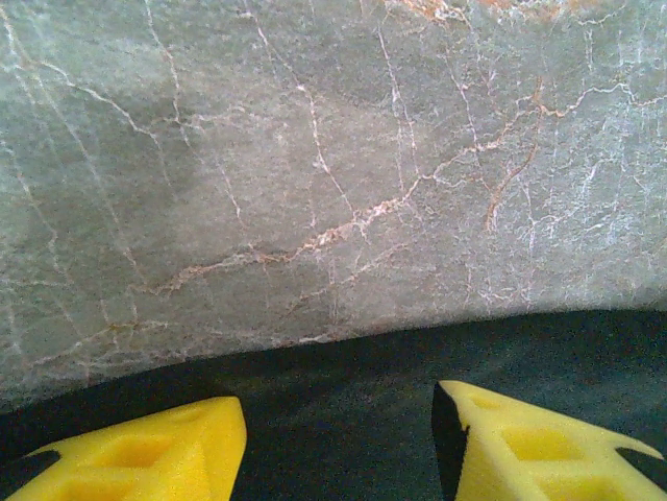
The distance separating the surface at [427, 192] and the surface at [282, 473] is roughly 80 mm.
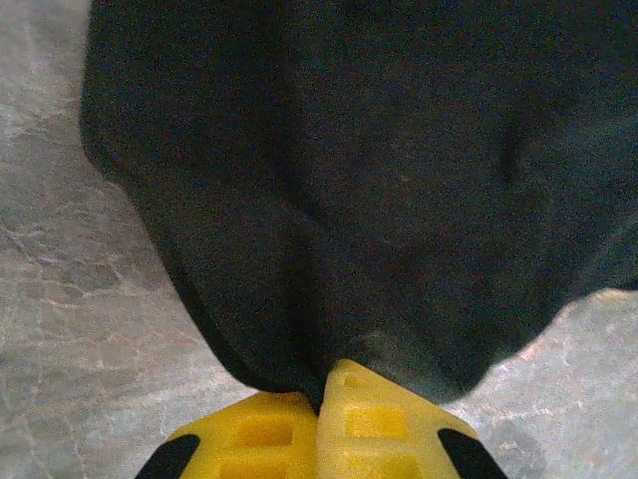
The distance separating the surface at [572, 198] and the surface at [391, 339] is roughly 96 mm.
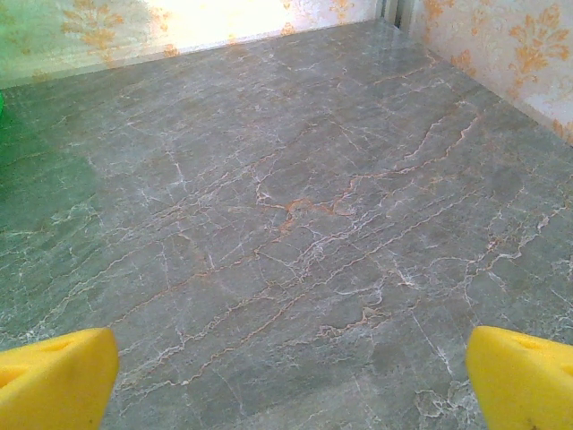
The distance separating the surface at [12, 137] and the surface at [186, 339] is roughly 253 mm.
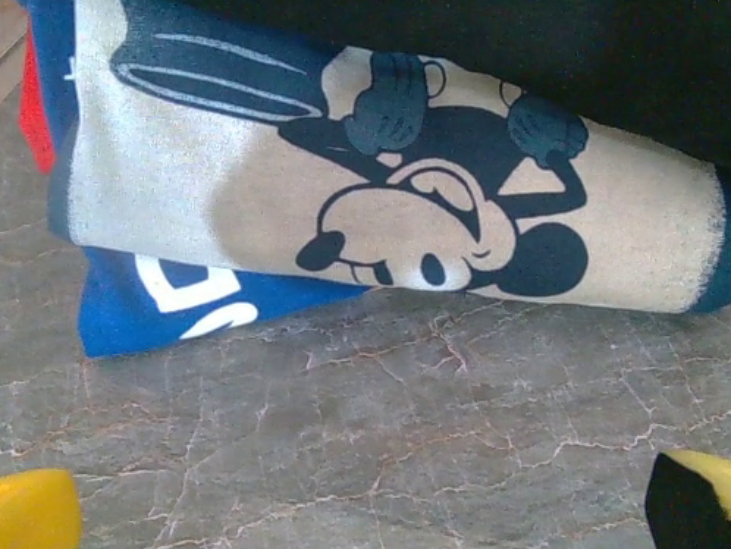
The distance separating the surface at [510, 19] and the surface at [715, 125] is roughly 63 mm.
